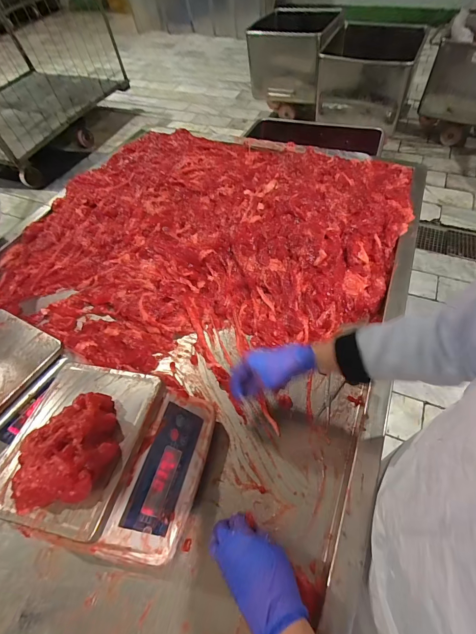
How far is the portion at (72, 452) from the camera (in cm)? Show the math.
Opposite edges: (13, 499), (117, 419)
Actual size ~ 16.4 cm
Apparent size = sqrt((117 - 13)**2 + (499 - 419)**2) = 131 px
Focal length ~ 310 px
Distance from the camera = focal length * actual size / apparent size = 310 * 16.4 / 131 = 38.8 cm
